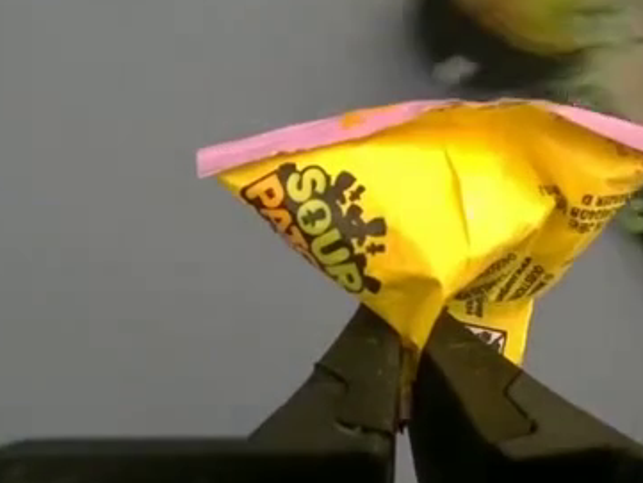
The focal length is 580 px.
I'd like the distance from the camera to the spot at (390, 277). (in centimeters) Digits only.

8.9

Compute the depth of the spot at (583, 341) in camera coordinates. (in centimeters) Digits only.

27.9

Which of the spot at (428, 65) and the spot at (487, 236) is at the greater distance from the camera?

spot at (428, 65)

Find the depth of the spot at (444, 296). (in centimeters) Digits only.

8.8

If I'm looking through this camera, how far away is the spot at (328, 166), in centimeters? Digits only.

9.2

